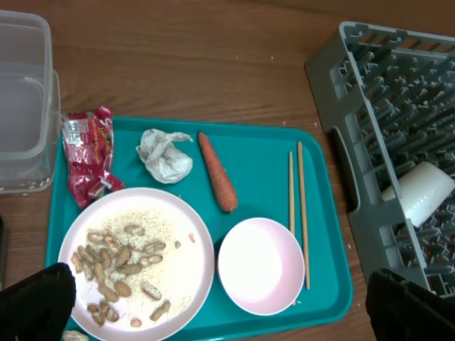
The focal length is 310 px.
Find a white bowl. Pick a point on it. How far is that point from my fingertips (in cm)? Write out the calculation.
Where the fingertips would meet: pixel (218, 279), depth ≈ 9.5 cm
White bowl: pixel (262, 263), depth ≈ 43.1 cm
Ahead = object depth - fingertip depth = 43.1 - 9.5 = 33.6 cm
Right of the fingertips ≈ 5.7 cm
Down from the fingertips ≈ 9.6 cm
Straight-line distance = √(ahead² + right² + down²) = √(33.6² + 5.7² + 9.6²) = 35.4 cm
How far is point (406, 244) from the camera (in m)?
0.437
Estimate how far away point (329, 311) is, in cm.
44.5
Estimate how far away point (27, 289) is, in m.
0.074
